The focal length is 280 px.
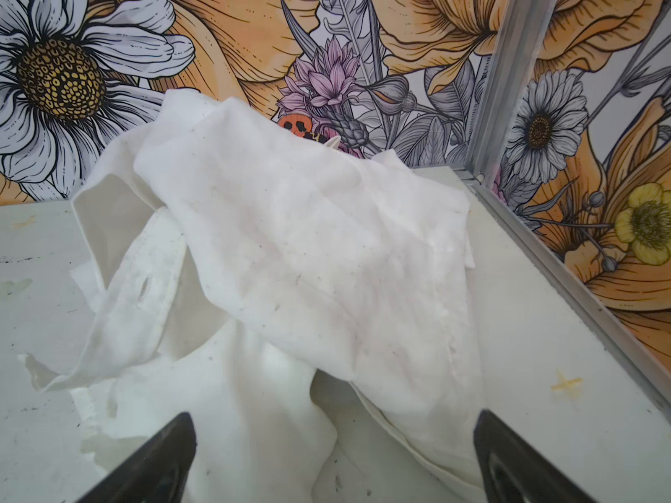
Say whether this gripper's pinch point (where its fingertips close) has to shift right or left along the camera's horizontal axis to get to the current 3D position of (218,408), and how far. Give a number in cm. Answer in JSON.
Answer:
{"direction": "left", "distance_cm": 5.3}

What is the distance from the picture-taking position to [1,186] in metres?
0.424

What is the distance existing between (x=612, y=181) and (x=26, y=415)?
0.518 meters

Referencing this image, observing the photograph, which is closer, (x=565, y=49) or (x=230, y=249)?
(x=230, y=249)

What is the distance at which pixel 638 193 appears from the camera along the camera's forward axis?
0.848ft

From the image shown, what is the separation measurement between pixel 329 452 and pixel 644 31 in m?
0.396

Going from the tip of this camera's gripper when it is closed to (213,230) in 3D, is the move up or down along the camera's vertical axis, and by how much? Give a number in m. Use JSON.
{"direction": "up", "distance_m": 0.064}

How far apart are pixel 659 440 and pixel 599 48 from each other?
322 mm

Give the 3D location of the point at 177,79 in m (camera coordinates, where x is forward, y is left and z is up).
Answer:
(0.370, 0.202, 0.204)

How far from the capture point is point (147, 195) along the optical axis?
0.538 ft

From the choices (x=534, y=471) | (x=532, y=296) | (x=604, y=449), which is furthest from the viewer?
(x=532, y=296)

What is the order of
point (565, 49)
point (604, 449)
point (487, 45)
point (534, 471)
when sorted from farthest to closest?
point (487, 45)
point (565, 49)
point (604, 449)
point (534, 471)

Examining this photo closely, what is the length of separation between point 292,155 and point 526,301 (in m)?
0.221

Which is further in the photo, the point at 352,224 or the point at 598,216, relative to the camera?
the point at 598,216

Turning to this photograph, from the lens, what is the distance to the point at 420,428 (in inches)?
5.11

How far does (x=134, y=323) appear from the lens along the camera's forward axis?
5.45 inches

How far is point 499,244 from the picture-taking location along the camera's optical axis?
0.295 meters

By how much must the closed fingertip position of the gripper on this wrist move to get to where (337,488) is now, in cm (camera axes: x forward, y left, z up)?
(5.8, -0.3, -6.7)

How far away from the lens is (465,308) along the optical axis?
0.188m

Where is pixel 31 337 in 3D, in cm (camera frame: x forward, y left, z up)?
(23.2, 25.6, -6.8)

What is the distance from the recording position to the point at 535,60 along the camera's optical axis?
1.201 ft

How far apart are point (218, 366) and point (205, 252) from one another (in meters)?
0.053

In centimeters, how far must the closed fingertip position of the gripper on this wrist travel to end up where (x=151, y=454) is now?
5.1

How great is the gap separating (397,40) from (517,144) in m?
0.210

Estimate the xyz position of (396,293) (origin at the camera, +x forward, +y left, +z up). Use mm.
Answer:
(171, -37, -24)

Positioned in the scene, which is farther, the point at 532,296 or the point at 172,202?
the point at 532,296

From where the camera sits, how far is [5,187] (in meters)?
0.425
